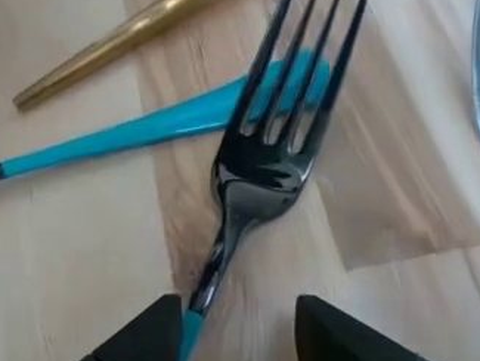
If a gripper meant to grasp the leftmost of the blue handle seen at (269, 142) or the gold handle seen at (129, 33) in the image slipped onto the other one, which did it end up grasping?
1. the blue handle
2. the gold handle
=> 1
Is the gold handle seen at (129, 33)'s pixel column index in the image higher than the blue handle seen at (269, 142)'s?
1. no
2. yes
=> 1
Which is safer from a crop that removes the top part of the photo, the blue handle seen at (269, 142) or the gold handle seen at (129, 33)?
1. the blue handle
2. the gold handle
=> 1
